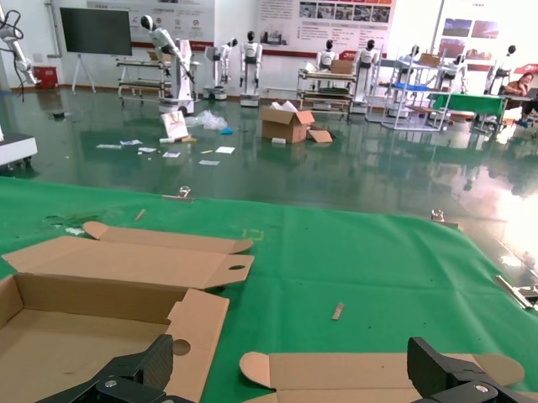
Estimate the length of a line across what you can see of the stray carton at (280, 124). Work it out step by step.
Real size ~ 55.4 cm
Opposite edges: (262, 123), (306, 127)
Size in pixels = sqrt((306 - 262)**2 + (127 - 123)**2) = 44 px
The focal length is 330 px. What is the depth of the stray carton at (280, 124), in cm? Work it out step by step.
Depth = focal length * real size / size in pixels = 330 * 55.4 / 44 = 415.5 cm
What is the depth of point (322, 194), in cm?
285.8
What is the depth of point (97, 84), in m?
6.044
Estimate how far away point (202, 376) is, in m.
0.281
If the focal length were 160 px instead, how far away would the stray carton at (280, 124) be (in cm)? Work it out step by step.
Depth = focal length * real size / size in pixels = 160 * 55.4 / 44 = 201.5 cm
